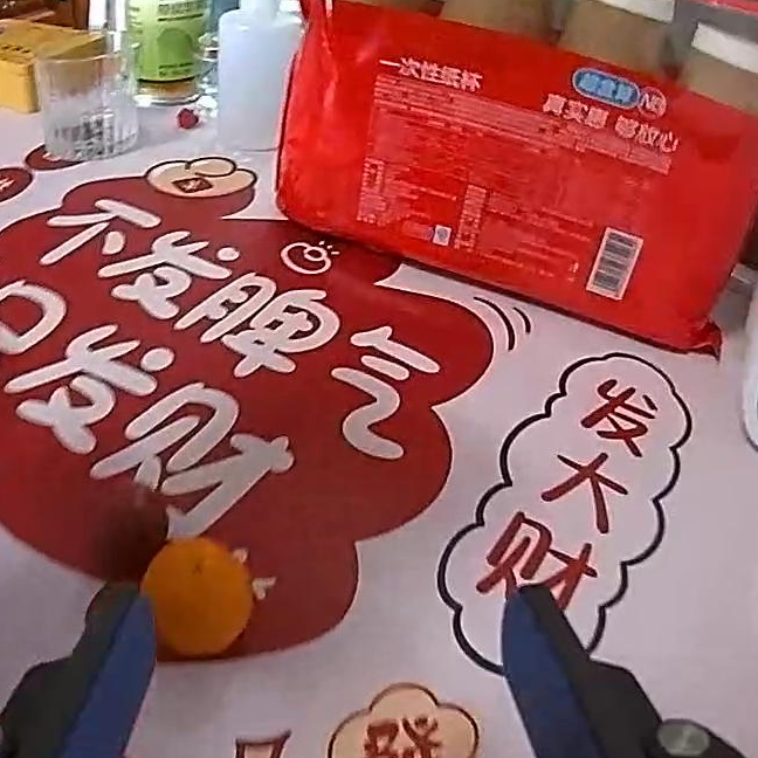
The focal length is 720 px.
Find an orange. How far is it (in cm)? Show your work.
Location: (198, 588)
Endpoints: (181, 540), (219, 653)
Span in the image = sqrt((219 - 181)**2 + (653 - 540)**2) = 119 px
True span ~ 4.2 cm
Distance from the camera = focal length * true span / span in the image = 720 * 4.2 / 119 = 25.4 cm
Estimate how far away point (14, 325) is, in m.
0.36
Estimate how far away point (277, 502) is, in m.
0.30
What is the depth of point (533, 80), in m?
0.33
